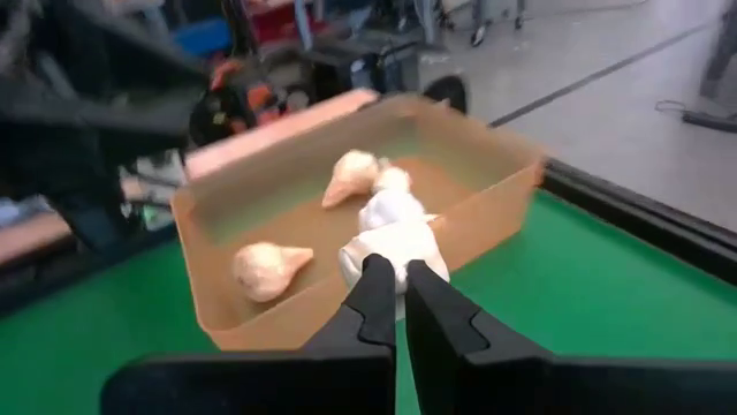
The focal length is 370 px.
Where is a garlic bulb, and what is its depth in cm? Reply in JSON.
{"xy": [267, 263], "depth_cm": 27.9}
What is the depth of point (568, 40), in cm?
308.1
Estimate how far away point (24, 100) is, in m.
0.14
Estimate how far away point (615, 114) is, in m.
2.06
